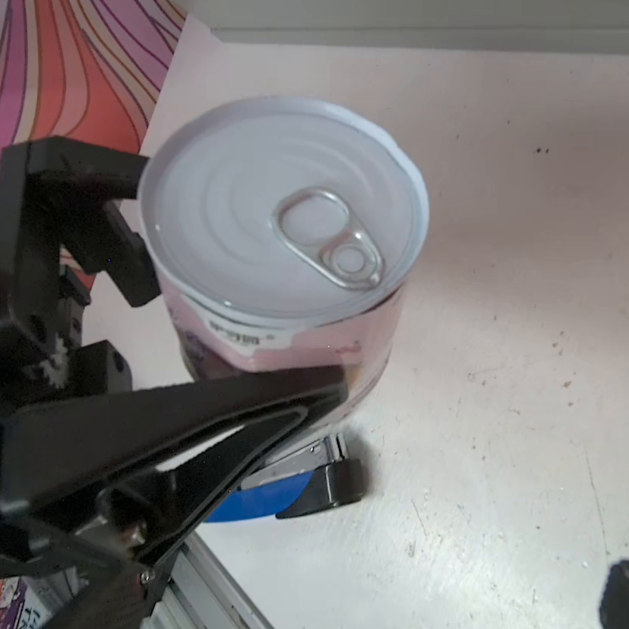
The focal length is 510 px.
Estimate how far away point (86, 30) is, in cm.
64.1
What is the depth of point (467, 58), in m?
0.355
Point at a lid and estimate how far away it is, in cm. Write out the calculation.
Location: (280, 197)
Edges: (140, 211), (428, 211)
Size in the image = 428 - 140 = 288 px
True size ≈ 7.4 cm
Distance from the camera = focal length * true size / size in the image = 510 * 7.4 / 288 = 13.1 cm
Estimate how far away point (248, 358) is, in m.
0.129
